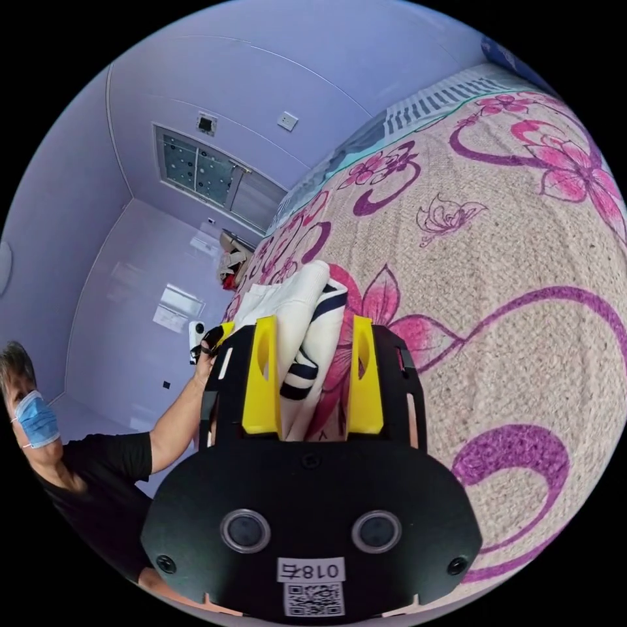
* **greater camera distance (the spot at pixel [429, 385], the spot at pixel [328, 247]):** The spot at pixel [328, 247].
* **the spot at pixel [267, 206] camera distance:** 5.2 ft.
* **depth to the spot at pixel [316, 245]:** 1.1 ft.
